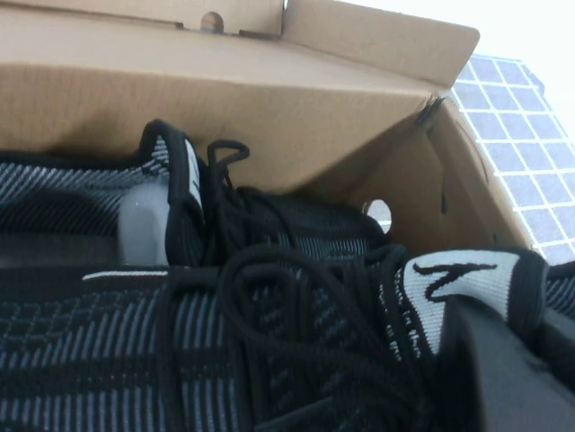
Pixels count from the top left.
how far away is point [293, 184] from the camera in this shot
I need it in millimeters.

342 millimeters.

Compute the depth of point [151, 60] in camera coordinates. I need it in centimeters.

The depth is 24.5 centimeters.

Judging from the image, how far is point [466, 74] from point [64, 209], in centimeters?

I get 51.0 centimeters.

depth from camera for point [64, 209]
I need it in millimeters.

It's 252 millimeters away.

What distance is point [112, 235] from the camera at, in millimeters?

It's 277 millimeters away.

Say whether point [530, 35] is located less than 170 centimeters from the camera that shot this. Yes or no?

Yes.

